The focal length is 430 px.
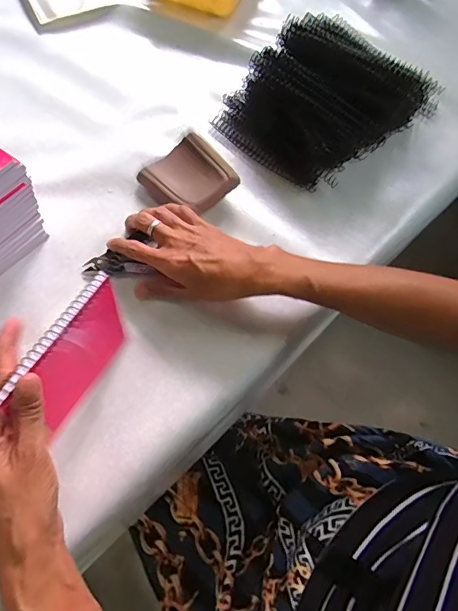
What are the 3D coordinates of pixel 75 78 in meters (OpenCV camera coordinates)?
(-0.210, -0.311, 0.544)

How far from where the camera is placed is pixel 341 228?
479 mm

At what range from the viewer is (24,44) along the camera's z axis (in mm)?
549

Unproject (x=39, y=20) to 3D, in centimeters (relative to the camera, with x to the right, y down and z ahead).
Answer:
(-27.8, -41.8, 56.6)

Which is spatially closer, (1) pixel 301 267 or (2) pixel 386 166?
(1) pixel 301 267

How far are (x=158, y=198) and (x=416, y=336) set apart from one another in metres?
0.290

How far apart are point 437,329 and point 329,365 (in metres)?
0.898

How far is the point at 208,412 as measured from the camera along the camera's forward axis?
1.317ft

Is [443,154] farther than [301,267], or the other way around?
[443,154]

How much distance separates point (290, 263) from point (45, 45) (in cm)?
48.2

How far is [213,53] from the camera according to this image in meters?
0.576

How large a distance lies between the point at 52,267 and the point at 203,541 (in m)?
0.328

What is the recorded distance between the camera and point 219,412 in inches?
16.00

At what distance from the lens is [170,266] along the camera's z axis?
15.58 inches

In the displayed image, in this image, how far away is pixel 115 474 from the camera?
376 mm

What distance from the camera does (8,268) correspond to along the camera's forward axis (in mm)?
427

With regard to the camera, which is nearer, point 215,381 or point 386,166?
point 215,381

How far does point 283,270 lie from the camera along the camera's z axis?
1.268 feet

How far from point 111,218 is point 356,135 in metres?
0.282

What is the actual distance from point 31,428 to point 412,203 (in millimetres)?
456

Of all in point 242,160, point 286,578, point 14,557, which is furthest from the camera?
point 242,160

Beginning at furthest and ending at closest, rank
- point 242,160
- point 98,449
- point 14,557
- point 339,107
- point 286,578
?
point 242,160, point 339,107, point 286,578, point 98,449, point 14,557

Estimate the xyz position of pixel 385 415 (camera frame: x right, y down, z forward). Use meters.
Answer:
(0.418, 0.287, 1.271)
